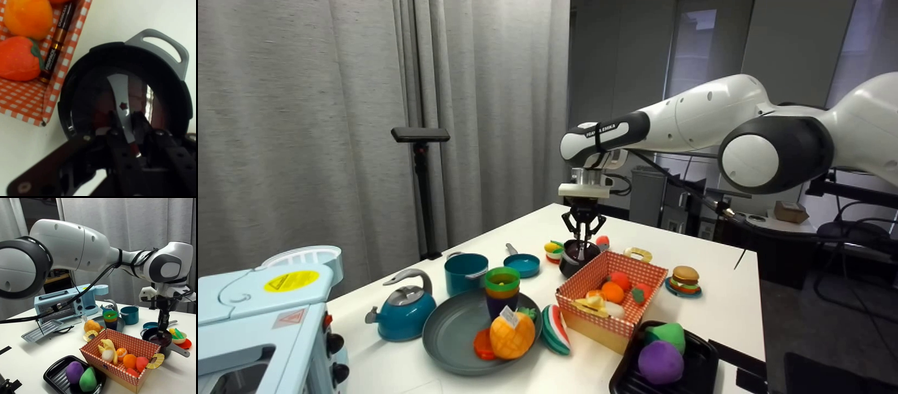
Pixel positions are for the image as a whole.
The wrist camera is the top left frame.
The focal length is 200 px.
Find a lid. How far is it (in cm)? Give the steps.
Pixel: (121, 90)
Endpoints: (72, 101), (157, 98)
Size in pixels = sqrt((157 - 72)^2 + (101 - 98)^2) = 85 px
True size: about 7.8 cm
Depth = focal length * true size / size in pixels = 200 * 7.8 / 85 = 18.4 cm
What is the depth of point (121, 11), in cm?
24.3
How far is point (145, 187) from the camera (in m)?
0.075
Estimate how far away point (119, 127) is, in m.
0.137
